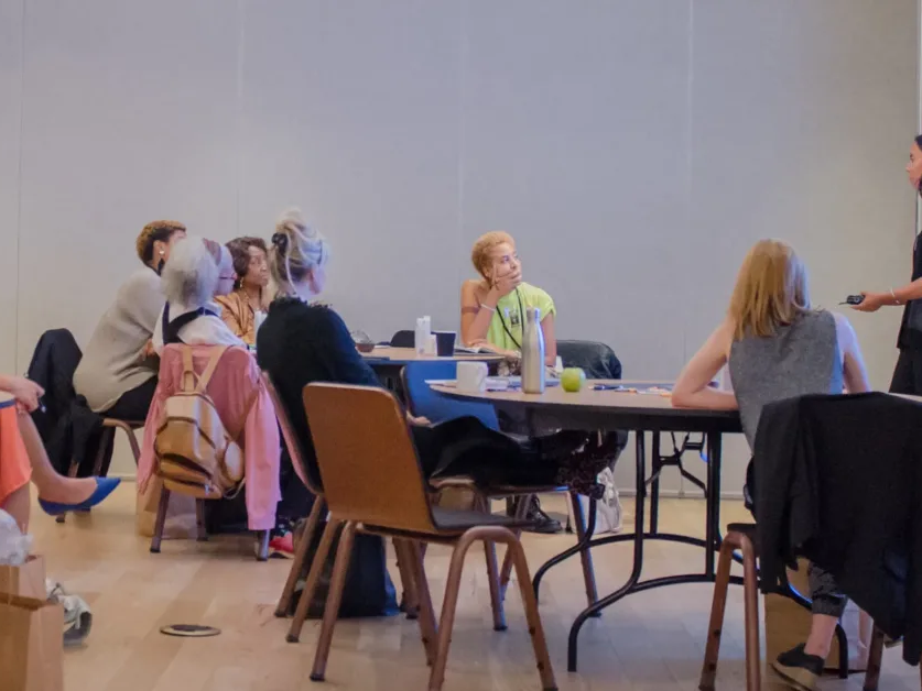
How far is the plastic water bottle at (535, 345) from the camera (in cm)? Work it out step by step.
Edges: (531, 307), (534, 394)
Real size ≈ 23.0 cm
Apparent size = √((534 − 531)² + (394 − 307)²) = 87 px
Focal length ≈ 1650 px
Distance = focal length × real size / apparent size = 1650 × 23.0 / 87 = 436.2 cm
